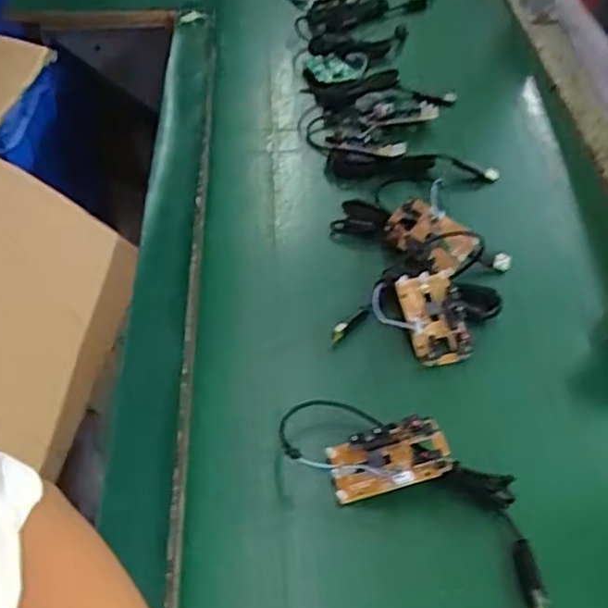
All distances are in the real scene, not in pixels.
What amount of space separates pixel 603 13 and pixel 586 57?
0.378 ft

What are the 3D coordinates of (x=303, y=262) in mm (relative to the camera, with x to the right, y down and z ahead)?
(-3, -37, 640)

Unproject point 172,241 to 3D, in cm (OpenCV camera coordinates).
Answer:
(-12.3, -5.6, 60.8)

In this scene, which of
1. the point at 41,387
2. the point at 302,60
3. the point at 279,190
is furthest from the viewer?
the point at 302,60

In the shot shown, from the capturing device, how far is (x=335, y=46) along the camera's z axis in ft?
2.986

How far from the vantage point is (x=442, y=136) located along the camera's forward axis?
779mm

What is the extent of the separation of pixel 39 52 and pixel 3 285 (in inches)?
11.72

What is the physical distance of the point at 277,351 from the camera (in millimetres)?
574

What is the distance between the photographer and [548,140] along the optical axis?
0.792 metres

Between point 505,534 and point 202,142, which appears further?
point 202,142

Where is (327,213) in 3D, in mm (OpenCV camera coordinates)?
(21, -86, 673)

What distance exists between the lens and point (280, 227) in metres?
0.662

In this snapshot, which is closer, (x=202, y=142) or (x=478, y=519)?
(x=478, y=519)

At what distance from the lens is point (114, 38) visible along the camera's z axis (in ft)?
3.512

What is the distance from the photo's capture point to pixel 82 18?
1.033 meters

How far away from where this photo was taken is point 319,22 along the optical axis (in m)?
0.958

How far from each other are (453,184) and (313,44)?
12.57 inches

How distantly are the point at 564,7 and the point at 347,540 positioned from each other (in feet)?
2.807

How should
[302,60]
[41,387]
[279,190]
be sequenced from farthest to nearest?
[302,60], [279,190], [41,387]

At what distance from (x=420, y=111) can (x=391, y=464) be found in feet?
1.584

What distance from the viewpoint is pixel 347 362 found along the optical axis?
548 mm

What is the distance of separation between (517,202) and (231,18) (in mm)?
516

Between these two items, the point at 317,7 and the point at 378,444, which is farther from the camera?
the point at 317,7
